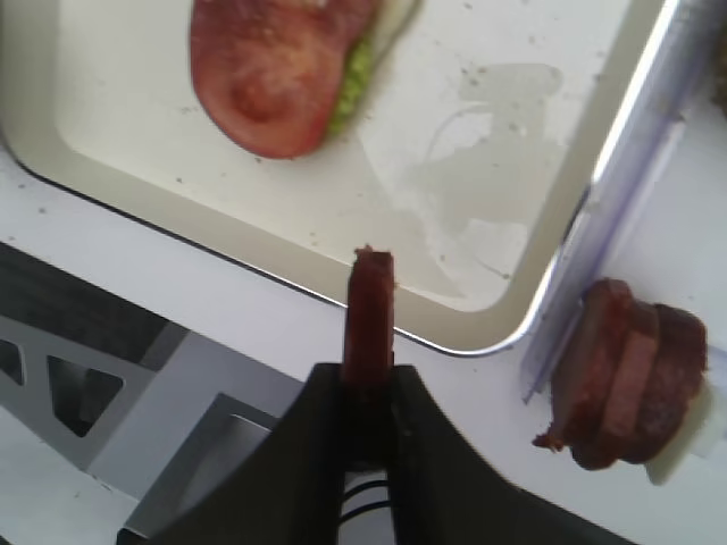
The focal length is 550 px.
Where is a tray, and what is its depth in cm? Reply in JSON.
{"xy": [136, 183], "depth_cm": 27.2}
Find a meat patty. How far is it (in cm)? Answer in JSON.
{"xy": [372, 318], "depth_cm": 11.0}
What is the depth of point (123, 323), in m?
1.149
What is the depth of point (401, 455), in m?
0.092
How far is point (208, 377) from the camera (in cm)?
55.0
